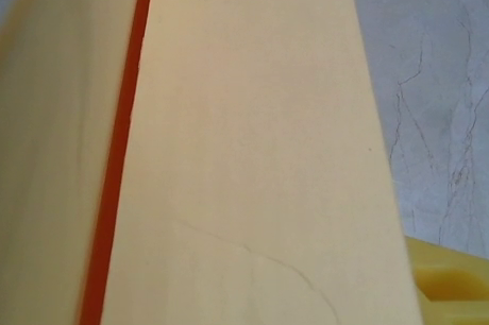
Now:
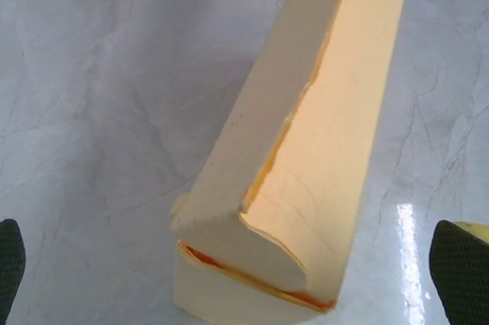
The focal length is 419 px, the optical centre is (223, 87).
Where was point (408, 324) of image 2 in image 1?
out of view
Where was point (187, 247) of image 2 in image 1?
moved
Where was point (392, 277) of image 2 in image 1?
out of view
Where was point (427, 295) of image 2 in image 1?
out of view
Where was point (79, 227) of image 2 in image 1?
out of view
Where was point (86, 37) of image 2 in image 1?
out of view
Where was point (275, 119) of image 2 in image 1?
moved
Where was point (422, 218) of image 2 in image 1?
hidden
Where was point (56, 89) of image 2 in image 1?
out of view
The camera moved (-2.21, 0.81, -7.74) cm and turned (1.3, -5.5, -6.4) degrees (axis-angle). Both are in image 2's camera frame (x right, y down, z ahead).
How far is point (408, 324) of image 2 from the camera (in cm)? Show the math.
Same point in image 1: out of view, so can't triangulate
Estimated depth ≈ 19.3 cm
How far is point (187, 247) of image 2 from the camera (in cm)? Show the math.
Same point in image 1: it moved, so can't triangulate
Estimated depth ≈ 11.3 cm
